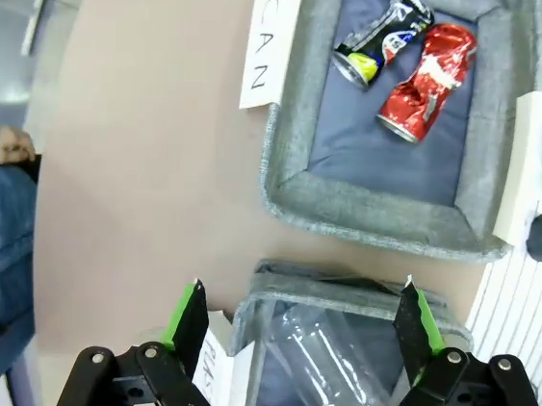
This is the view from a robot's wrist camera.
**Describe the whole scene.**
A gripper with two black fingers reaches over a beige tabletop towards a grey fabric-lined bin holding a clear plastic item. Another grey bin beyond it holds two crushed cans, one red and one mostly black. White labels are attached to the bins, and part of a person in blue clothing shows at the left edge.

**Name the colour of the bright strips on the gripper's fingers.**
The strips on the gripper's fingers are bright green.

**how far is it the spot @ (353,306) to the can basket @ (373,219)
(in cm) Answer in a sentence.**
The segment joining the spot @ (353,306) and the can basket @ (373,219) has a length of 9.3cm.

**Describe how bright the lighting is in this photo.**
The scene is brightly lit, with the white surface at the right looking very pale.

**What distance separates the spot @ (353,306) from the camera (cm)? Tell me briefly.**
The spot @ (353,306) is at a depth of 27.0cm.

